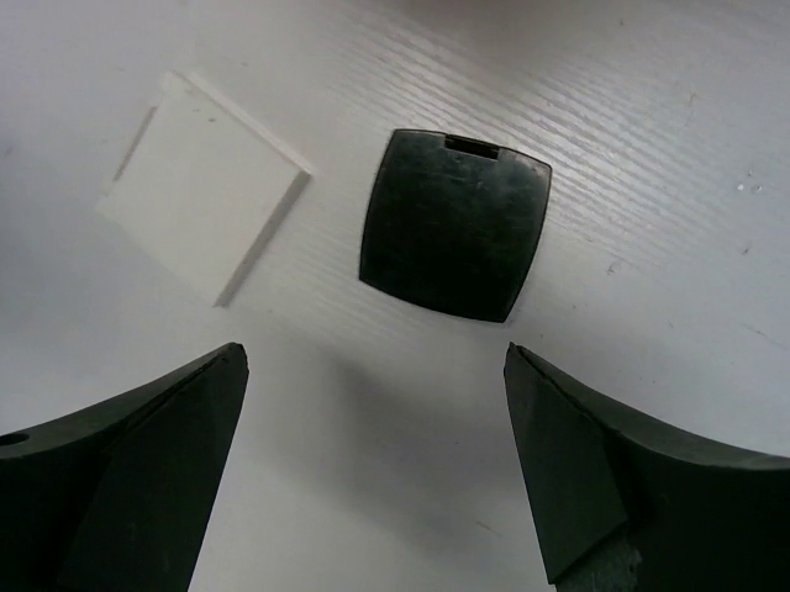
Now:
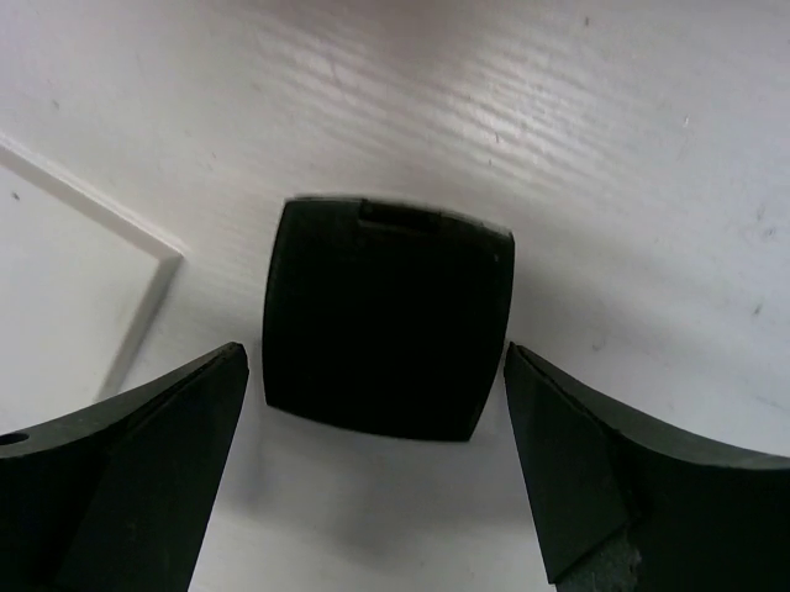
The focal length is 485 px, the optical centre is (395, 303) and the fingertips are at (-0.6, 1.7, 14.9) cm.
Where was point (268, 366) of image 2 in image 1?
[364, 254]
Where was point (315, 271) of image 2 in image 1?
[407, 180]
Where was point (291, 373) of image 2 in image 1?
[380, 257]
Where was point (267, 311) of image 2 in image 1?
[369, 208]
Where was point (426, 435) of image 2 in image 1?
[472, 314]
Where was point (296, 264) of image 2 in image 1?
[395, 174]
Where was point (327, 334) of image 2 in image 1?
[410, 229]
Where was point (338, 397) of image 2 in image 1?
[411, 279]
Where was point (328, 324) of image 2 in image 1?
[412, 221]
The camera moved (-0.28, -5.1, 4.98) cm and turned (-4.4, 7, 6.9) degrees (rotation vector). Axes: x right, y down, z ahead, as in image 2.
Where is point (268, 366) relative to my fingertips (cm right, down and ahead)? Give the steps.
In image 1: (364, 254)
Lens distortion: small
Without the rotation = (364, 254) rotated by (4.4, -7, -6.9) degrees = (295, 223)
Shift in y = 223 − 366 = -143 px
Pixels from centre = 223 − 303 = -80 px
Depth = (focal length × move down − pixels from centre × move ahead) / shift = (485 × (-5.1) − (-80) × 4.98) / (-143) = (-2473.5 − (-398.4)) / (-143) = -2075.1 / (-143) = 14.5 cm
Right of the camera = (x − centre x) × depth / focal length = (268 − 395) × 14.5 / 485 = -3.8 cm
Down from the camera = (y − centre y) × depth / focal length = (366 − 303) × 14.5 / 485 = 1.9 cm
Offset = (right, down, depth) − fingertips = (-3.8, 1.9, 14.5) − (-0.6, 1.7, 14.9) = (-3.2, 0.2, -0.4) cm
Between the fingers? maybe
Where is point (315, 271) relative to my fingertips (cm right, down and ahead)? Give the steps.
In image 1: (407, 180)
Lens distortion: small
Without the rotation = (407, 180) rotated by (4.4, -7, -6.9) degrees = (330, 142)
Shift in y = 142 − 271 = -129 px
Pixels from centre = 142 − 303 = -161 px
Depth = (focal length × move down − pixels from centre × move ahead) / shift = (485 × (-5.1) − (-161) × 4.98) / (-129) = (-2473.5 − (-801.78)) / (-129) = -1671.72 / (-129) = 13.0 cm
Right of the camera = (x − centre x) × depth / focal length = (315 − 395) × 13.0 / 485 = -2.1 cm
Down from the camera = (y − centre y) × depth / focal length = (271 − 303) × 13.0 / 485 = -0.9 cm
Offset = (right, down, depth) − fingertips = (-2.1, -0.9, 13.0) − (-0.6, 1.7, 14.9) = (-1.5, -2.6, -1.9) cm
Between the fingers? no
